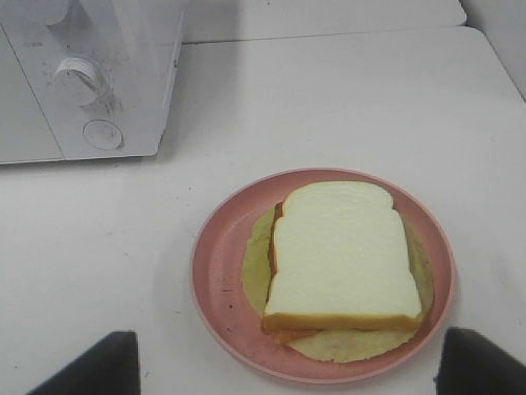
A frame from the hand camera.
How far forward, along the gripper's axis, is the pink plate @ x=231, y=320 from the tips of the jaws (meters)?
Approx. 0.259 m
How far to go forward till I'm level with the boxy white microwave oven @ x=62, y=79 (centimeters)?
Approx. 35.8 cm
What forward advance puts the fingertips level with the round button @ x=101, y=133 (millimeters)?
Approx. 406 mm
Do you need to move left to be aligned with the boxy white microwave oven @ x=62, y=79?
Yes
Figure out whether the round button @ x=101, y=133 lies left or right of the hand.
Left
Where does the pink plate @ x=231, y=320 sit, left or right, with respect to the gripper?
Left
